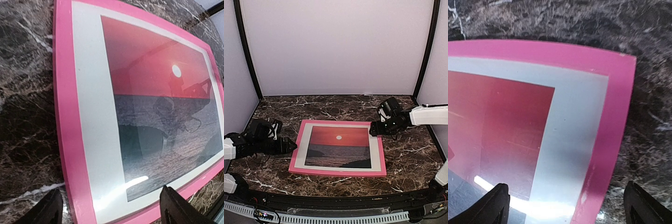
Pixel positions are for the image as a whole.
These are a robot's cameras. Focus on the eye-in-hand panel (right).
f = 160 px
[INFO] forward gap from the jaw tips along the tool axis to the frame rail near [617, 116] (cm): 4.5
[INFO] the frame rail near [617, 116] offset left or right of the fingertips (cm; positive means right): 3.9
